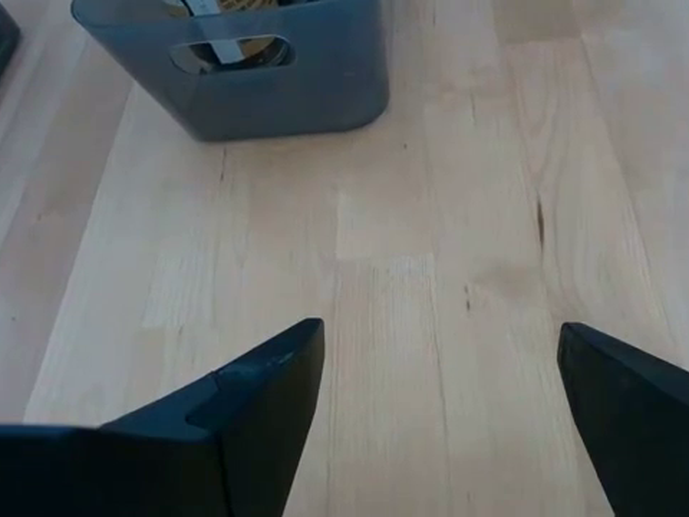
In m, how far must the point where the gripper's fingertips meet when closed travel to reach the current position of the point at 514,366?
0.090

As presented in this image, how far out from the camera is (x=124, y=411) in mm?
209

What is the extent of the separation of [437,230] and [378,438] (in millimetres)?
96

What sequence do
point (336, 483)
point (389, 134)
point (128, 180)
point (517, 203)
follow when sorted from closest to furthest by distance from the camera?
1. point (336, 483)
2. point (517, 203)
3. point (389, 134)
4. point (128, 180)

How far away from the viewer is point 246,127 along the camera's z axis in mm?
255

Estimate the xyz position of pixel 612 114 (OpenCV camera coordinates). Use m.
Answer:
(0.137, -0.074, 0.225)

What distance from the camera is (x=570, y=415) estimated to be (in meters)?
0.168

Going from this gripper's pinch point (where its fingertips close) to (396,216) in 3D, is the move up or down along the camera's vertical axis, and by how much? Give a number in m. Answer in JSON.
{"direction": "up", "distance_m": 0.041}

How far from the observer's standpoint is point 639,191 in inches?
7.98

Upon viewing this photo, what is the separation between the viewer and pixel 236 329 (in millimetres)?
215

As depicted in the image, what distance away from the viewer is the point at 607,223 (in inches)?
7.84

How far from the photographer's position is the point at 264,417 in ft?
0.247

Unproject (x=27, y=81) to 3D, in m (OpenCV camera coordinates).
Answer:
(-0.213, -0.120, 0.337)

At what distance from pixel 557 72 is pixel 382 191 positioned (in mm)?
120

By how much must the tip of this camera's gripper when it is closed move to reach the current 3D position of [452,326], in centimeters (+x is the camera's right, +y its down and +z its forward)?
(2.5, 0.9, 8.6)

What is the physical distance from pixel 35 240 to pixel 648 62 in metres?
0.345

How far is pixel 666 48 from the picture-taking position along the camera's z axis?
0.237 m

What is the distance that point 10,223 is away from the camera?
0.276 m

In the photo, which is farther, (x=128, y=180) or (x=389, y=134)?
(x=128, y=180)

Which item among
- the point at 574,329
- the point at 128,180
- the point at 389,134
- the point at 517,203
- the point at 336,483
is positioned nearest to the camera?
the point at 574,329

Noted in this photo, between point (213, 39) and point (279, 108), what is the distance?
0.151 ft

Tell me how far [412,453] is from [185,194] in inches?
6.93

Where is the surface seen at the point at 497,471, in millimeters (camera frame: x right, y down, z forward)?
(57, 79, 165)

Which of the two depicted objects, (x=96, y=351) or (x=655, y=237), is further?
(x=96, y=351)

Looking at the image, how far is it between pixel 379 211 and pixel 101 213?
0.153 meters

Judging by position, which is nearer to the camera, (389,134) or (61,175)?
(389,134)

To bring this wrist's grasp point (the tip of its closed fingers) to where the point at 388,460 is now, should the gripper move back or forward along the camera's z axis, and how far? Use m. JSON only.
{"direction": "forward", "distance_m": 0.068}
